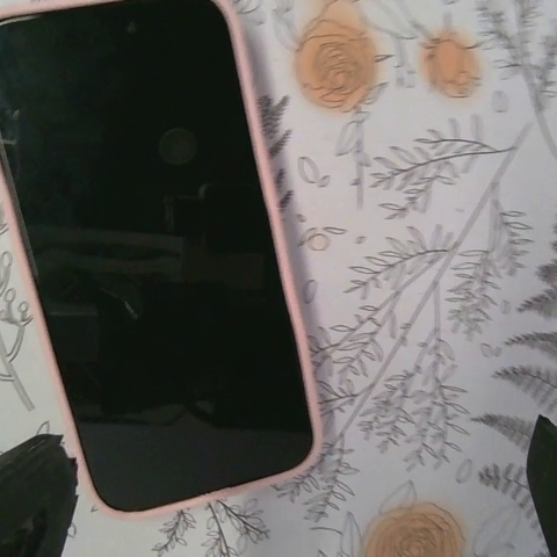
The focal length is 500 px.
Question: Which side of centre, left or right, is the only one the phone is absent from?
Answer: right

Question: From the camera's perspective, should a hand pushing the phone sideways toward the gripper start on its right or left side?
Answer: left

